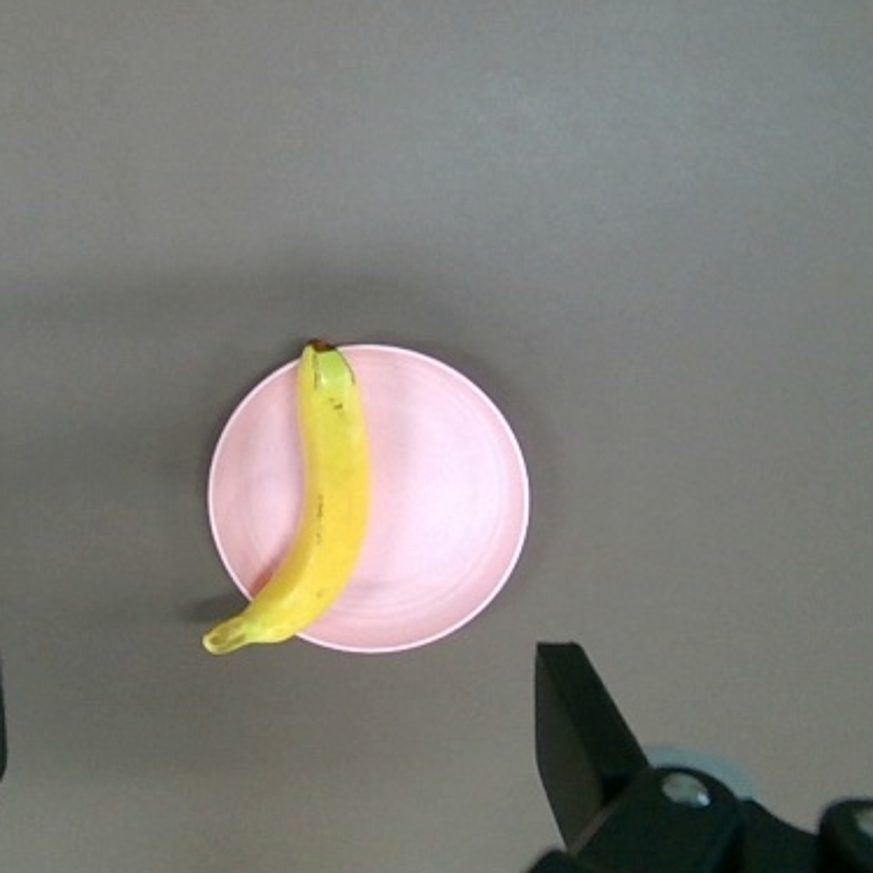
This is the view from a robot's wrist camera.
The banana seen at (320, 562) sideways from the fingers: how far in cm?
right by 0.9 cm

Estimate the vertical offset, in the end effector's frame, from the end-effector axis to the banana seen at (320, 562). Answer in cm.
down by 11.7 cm

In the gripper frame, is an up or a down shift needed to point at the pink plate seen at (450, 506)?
down

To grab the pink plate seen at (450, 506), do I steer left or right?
right

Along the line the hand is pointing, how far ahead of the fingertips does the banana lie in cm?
roughly 35.8 cm

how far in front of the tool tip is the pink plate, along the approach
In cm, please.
roughly 39.5 cm

